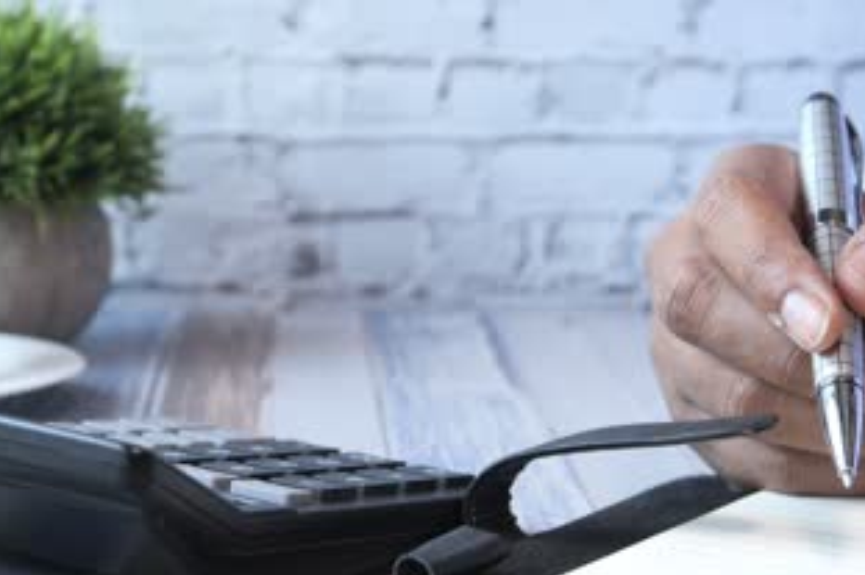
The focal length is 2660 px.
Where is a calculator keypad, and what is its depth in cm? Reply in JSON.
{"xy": [276, 465], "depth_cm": 82.0}
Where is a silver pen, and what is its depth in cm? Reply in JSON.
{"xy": [827, 243], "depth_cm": 86.8}
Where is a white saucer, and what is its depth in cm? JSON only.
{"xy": [1, 368], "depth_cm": 107.8}
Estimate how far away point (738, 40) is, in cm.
142.9
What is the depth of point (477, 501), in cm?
82.9
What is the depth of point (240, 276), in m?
1.429
